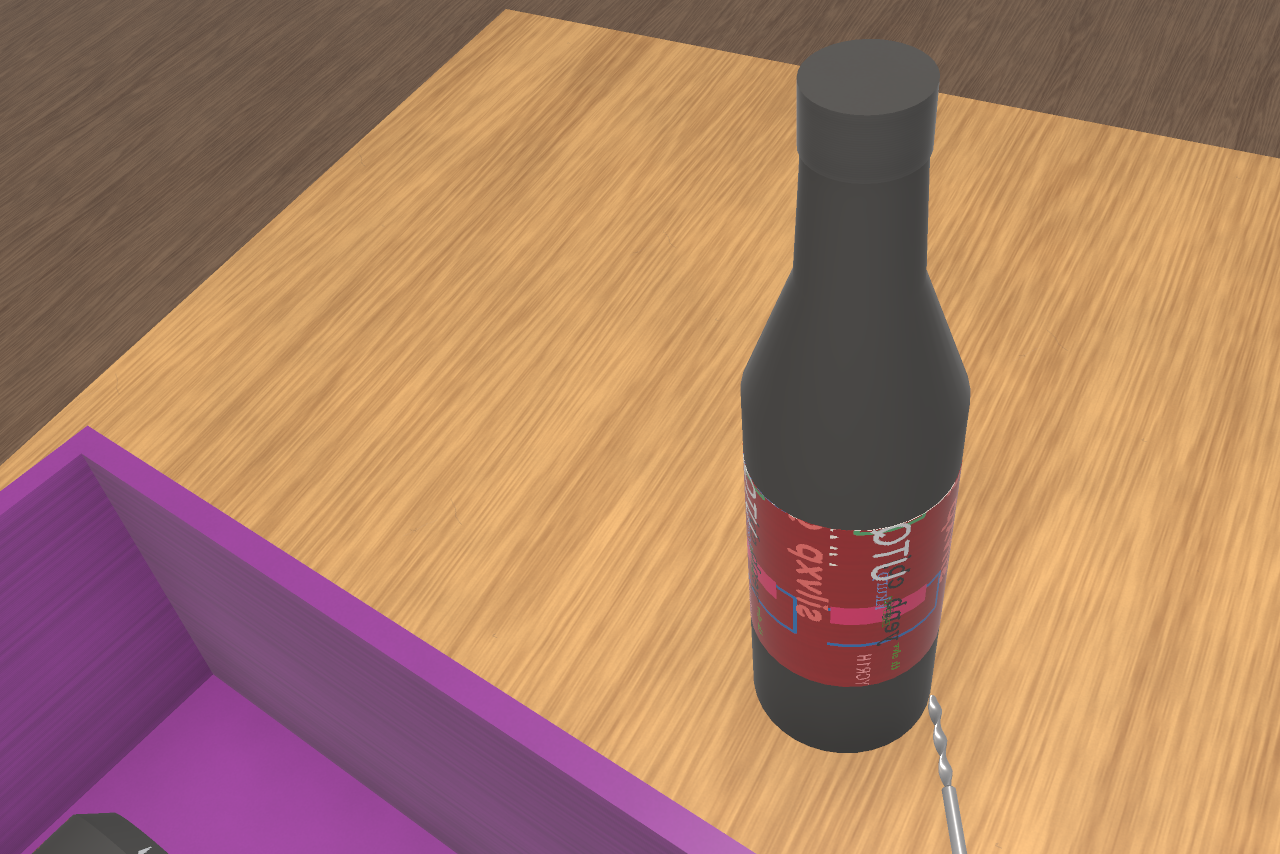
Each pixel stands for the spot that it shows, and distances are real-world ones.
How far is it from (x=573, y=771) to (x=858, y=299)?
126mm

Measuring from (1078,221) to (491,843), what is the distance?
0.396m

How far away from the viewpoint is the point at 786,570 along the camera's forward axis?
0.360 m

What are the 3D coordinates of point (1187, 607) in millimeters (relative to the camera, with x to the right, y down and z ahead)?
(190, 62, 445)

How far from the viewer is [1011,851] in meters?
0.391

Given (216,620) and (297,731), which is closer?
(216,620)

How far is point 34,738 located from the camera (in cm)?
40.2

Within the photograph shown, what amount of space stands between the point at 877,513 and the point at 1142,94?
6.972 ft

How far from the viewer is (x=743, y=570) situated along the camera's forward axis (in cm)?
47.3

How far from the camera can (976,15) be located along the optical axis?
243.4 cm

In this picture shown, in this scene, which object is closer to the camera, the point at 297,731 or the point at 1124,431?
the point at 297,731

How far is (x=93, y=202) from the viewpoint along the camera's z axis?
226.5 cm

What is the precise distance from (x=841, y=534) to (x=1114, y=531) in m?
0.180

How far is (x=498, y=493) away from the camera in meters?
0.510

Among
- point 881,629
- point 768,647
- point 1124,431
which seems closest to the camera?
point 881,629

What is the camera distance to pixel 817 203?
285 mm

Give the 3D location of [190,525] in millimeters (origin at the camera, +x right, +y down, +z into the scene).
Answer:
(-123, 27, 351)

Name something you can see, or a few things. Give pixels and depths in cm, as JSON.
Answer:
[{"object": "bottle", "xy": [854, 416], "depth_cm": 31.2}]
